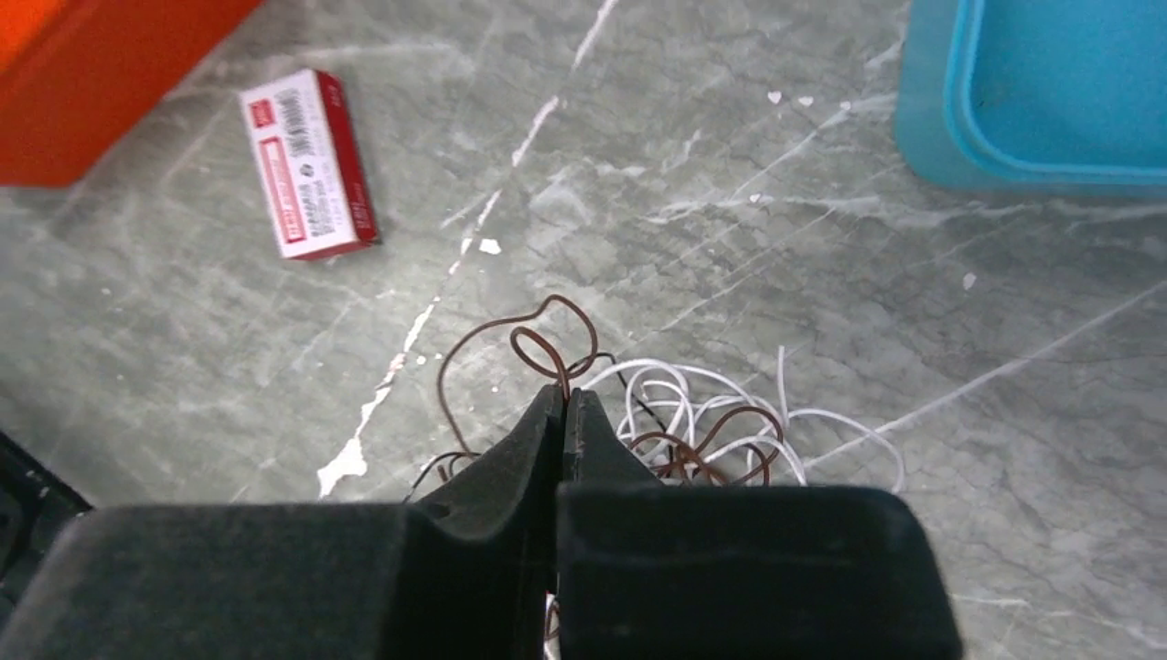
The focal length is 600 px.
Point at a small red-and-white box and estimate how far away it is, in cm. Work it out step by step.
Pixel: (293, 109)
Edge pixels: (286, 77), (331, 254)
Span in the image = √((331 - 286)² + (254 - 77)²) = 183 px
True span ≈ 7.1 cm
Distance = focal length · true span / span in the image = 600 · 7.1 / 183 = 23.3 cm
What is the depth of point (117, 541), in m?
0.033
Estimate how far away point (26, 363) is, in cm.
31.8
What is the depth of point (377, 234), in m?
0.254
